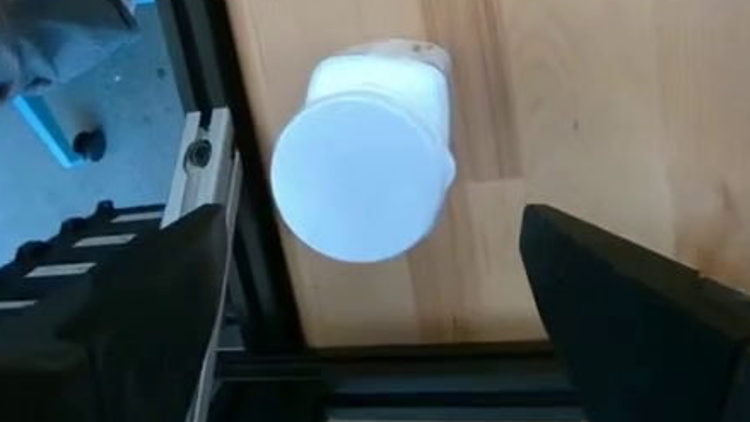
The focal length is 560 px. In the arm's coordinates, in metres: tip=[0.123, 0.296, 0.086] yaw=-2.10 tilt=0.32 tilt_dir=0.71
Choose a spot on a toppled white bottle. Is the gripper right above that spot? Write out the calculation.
Toppled white bottle: pixel (363, 164)
Going straight down, the gripper lands at: (400, 204)
Error right in the image ≈ -0.008 m
Error up in the image ≈ 0.008 m
Image right, in the arm's axes = (cos(yaw), sin(yaw)) = (cos(-2.10), sin(-2.10)) = (-0.505, -0.863)
Image up, in the arm's axes = (-sin(yaw), cos(yaw)) = (0.863, -0.505)
Move = error right * image right + error up * image up = -0.008 * (-0.505, -0.863) + 0.008 * (0.863, -0.505) = (0.011, 0.003) m
New position = tip + move = (0.123, 0.296) + (0.011, 0.003) = (0.134, 0.299) m
Length of the move = sqrt(0.011^2 + 0.003^2) = 0.011 m
Lined up (within 0.02 m)? 0.011 < 0.02, so yes
